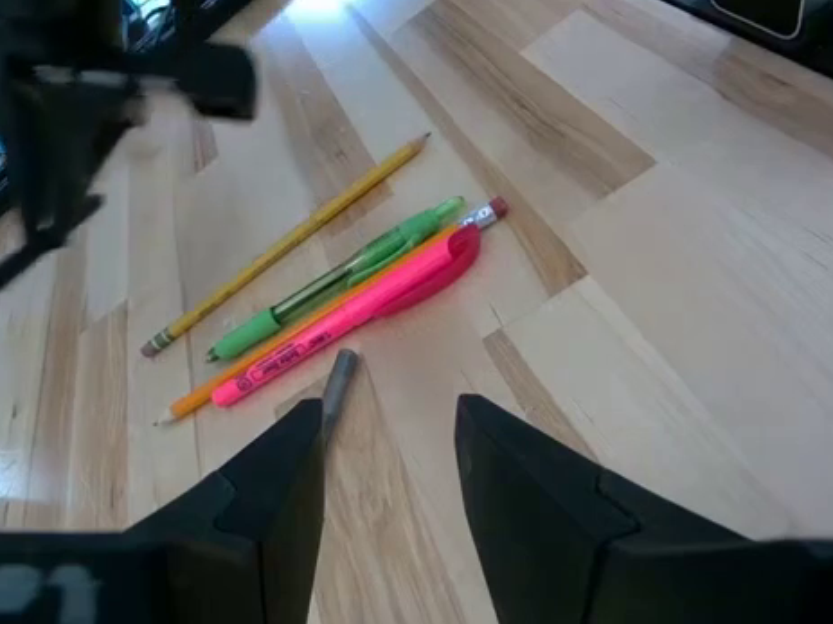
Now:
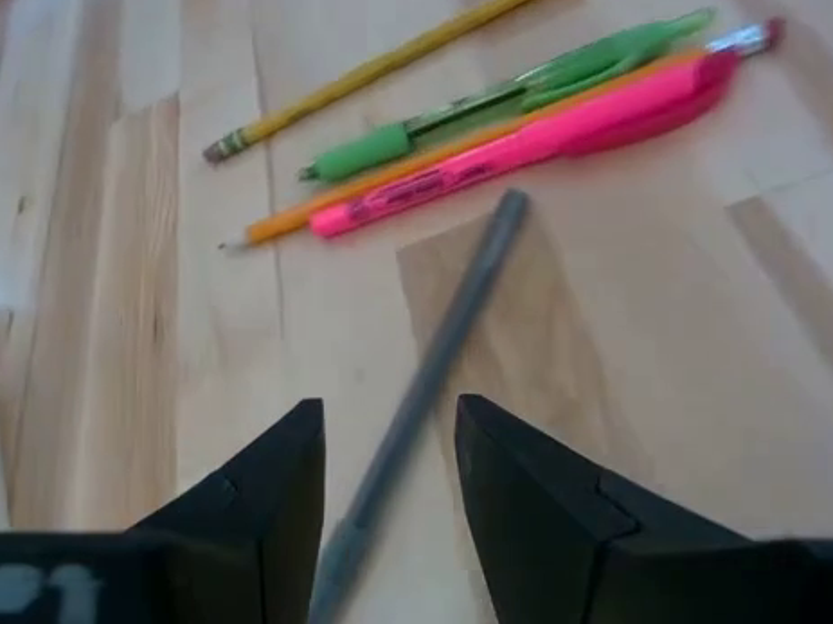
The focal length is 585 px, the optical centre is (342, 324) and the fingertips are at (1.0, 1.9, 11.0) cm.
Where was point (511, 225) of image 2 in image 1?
[345, 376]
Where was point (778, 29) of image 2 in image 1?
[500, 206]
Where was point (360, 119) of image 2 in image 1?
[250, 308]
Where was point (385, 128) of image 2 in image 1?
[260, 314]
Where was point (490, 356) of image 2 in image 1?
[336, 481]
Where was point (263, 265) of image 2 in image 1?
[187, 434]
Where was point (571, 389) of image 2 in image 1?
[388, 498]
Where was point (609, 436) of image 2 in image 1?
[415, 535]
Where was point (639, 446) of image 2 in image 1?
[434, 545]
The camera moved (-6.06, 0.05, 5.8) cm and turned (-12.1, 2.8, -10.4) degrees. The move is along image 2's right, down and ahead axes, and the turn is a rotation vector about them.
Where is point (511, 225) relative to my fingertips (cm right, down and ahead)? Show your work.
In image 1: (345, 376)
Lens distortion: small
Without the rotation = (345, 376) rotated by (12.1, -2.8, 10.4) degrees = (318, 250)
Parallax in x = 318 - 511 = -193 px
Pixels from centre = 318 - 342 = -24 px
Depth = (focal length · move right - pixels from centre · move ahead) / parallax = (585 · (-6.06) - (-24) · 5.8) / (-193) = (-3545.1 - (-139.2)) / (-193) = -3405.9 / (-193) = 17.6 cm
Right of the camera = (x - centre x) · depth / focal length = (511 - 342) · 17.6 / 585 = 5.1 cm
Down from the camera = (y - centre y) · depth / focal length = (225 - 324) · 17.6 / 585 = -3.0 cm
Offset = (right, down, depth) - fingertips = (5.1, -3.0, 17.6) - (1.0, 1.9, 11.0) = (4.1, -4.9, 6.6) cm
If I closed now, would that point be between the fingertips? no
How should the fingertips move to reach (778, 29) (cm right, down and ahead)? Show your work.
In image 1: (500, 206)
Lens distortion: small
Without the rotation = (500, 206) rotated by (12.1, -2.8, 10.4) degrees = (510, 103)
Parallax in x = 510 - 778 = -268 px
Pixels from centre = 510 - 342 = 168 px
Depth = (focal length · move right - pixels from centre · move ahead) / parallax = (585 · (-6.06) - 168 · 5.8) / (-268) = (-3545.1 - 974.4) / (-268) = -4519.5 / (-268) = 16.9 cm
Right of the camera ≈ 12.8 cm
Down from the camera ≈ -8.7 cm
Offset = (right, down, depth) - fingertips = (12.8, -8.7, 16.9) - (1.0, 1.9, 11.0) = (11.8, -10.6, 5.9) cm
If I closed now, would that point be between the fingertips? no
